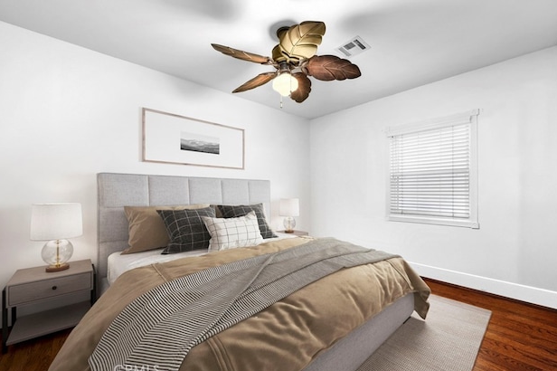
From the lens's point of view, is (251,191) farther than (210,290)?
Yes

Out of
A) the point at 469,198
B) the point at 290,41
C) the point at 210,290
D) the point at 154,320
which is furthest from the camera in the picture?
the point at 469,198

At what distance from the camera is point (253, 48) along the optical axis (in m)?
2.44

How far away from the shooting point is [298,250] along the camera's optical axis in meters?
2.04

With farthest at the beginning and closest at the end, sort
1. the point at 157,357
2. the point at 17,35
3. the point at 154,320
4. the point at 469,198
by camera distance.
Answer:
the point at 469,198
the point at 17,35
the point at 154,320
the point at 157,357

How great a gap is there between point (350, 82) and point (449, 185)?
1.83m

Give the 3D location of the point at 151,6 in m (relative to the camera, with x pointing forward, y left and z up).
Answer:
(1.92, 0.98, 1.38)

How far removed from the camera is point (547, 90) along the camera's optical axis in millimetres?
2468

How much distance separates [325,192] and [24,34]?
4.14m

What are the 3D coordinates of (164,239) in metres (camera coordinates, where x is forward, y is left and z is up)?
(2.45, 1.13, -0.53)

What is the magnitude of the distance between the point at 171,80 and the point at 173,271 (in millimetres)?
2414

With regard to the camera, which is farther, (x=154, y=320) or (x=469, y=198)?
(x=469, y=198)

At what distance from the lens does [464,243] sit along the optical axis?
118 inches

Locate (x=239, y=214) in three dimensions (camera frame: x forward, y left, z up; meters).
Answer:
(2.81, 0.44, -0.33)

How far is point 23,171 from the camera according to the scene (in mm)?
2168

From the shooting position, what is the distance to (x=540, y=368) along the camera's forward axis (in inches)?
64.2

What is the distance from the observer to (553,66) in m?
2.43

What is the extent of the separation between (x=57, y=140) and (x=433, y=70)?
4052mm

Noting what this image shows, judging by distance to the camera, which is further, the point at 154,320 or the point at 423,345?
the point at 423,345

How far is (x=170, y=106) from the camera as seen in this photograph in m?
3.03

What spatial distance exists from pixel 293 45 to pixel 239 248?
1.68 m

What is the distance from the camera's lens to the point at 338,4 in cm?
187

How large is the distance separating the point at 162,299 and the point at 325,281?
91 cm
